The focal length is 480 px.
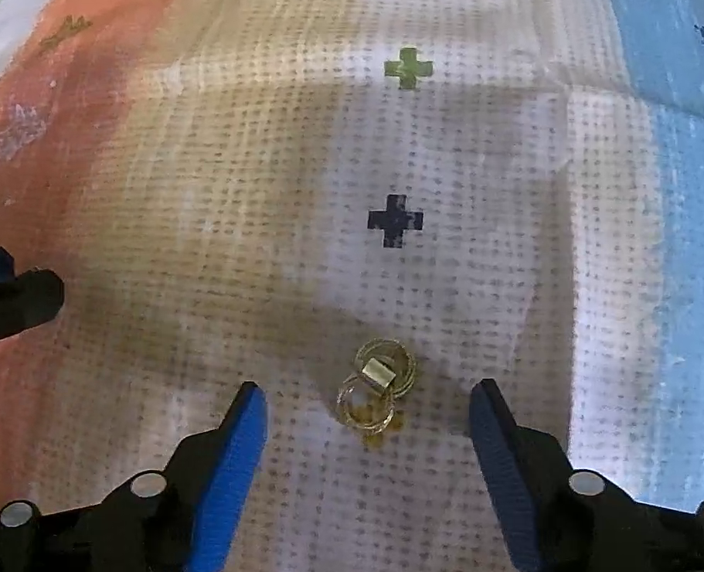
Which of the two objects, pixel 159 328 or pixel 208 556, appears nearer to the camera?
pixel 208 556

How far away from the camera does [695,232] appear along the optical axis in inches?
4.87

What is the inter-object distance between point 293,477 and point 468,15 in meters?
0.173

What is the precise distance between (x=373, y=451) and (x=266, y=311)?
50mm

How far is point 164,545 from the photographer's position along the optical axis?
0.066 m

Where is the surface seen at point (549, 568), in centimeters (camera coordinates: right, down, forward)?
(3.1, 4.6, 6.2)

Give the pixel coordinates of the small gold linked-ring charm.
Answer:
(375, 389)

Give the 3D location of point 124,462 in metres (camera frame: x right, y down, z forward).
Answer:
(-0.074, 0.057, 0.134)

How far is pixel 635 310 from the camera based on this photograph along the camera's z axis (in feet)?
0.398

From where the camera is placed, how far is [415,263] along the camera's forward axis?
0.135 meters

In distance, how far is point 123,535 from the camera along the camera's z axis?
6.5cm

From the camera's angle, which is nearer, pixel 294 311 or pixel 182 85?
pixel 294 311

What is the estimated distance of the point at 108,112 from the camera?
0.574ft

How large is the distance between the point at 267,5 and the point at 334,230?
0.112m

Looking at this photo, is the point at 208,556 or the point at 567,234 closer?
the point at 208,556

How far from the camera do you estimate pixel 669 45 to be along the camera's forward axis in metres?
0.148

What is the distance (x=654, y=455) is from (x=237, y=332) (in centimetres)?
12.8

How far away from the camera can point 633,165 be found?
13.1 cm
